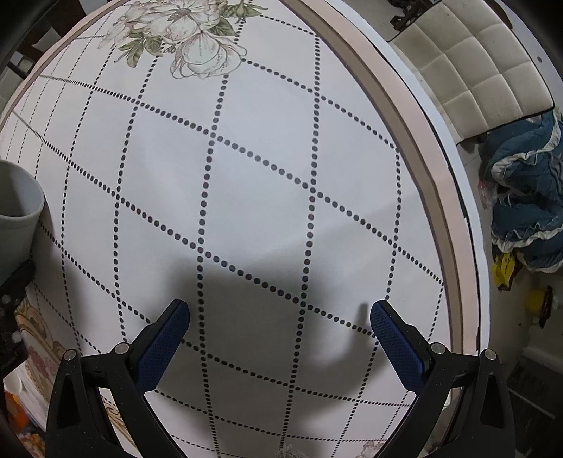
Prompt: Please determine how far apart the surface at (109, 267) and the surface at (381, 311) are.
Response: 15.7 cm

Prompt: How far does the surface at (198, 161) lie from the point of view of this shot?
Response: 10.5 cm

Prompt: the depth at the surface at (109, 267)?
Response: 10.2 cm

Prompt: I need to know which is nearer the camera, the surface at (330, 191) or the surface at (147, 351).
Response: the surface at (147, 351)

